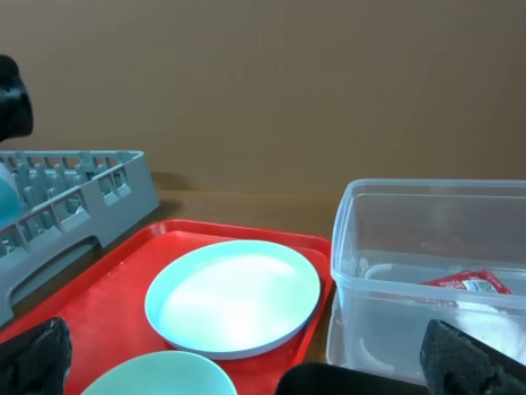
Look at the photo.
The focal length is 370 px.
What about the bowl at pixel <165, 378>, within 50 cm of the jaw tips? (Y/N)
Y.

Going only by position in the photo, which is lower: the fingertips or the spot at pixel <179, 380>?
The spot at pixel <179, 380>.

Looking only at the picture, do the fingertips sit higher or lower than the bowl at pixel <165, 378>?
Higher.

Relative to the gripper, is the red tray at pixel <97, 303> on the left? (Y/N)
Y.

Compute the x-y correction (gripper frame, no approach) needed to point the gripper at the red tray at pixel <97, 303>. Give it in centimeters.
left: 17.3, down: 21.0

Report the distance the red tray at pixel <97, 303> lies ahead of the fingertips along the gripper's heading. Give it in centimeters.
26.1

